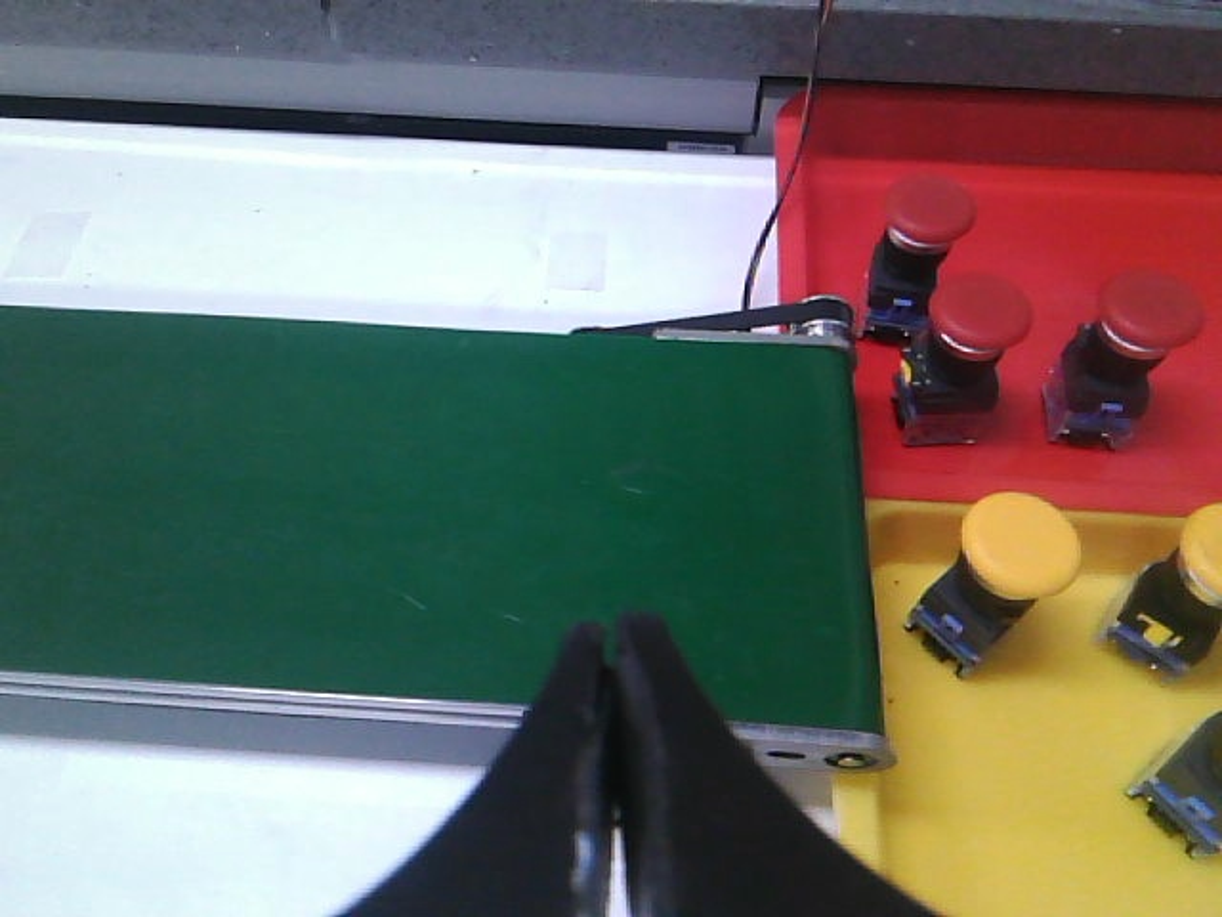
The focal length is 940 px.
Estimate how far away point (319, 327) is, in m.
0.370
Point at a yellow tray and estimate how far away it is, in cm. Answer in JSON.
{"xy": [1003, 812], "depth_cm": 33.4}
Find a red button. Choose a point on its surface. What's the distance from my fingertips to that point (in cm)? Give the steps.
Where the fingertips would meet: pixel (629, 694), depth: about 11.7 cm
Red button: pixel (930, 209), depth: about 39.4 cm
Forward = object depth - fingertip depth = 39.4 - 11.7 = 27.7 cm
Right of the fingertips: about 13.3 cm
Down from the fingertips: about -12.6 cm
Total distance = sqrt(forward^2 + right^2 + down^2) = sqrt(27.7^2 + 13.3^2 + (-12.6)^2) = 33.2 cm
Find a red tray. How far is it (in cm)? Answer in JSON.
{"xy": [1093, 190], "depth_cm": 50.6}
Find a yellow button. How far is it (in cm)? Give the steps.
Location: (1020, 545)
Edges: (994, 493), (1046, 595)
Apparent span = sqrt((1046 - 994)^2 + (595 - 493)^2) = 114 px
Real span: about 3.7 cm
Distance = focal length * real span / apparent span = 940 * 3.7 / 114 = 30.5 cm
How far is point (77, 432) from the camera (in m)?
0.348
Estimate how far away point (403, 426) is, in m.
0.347
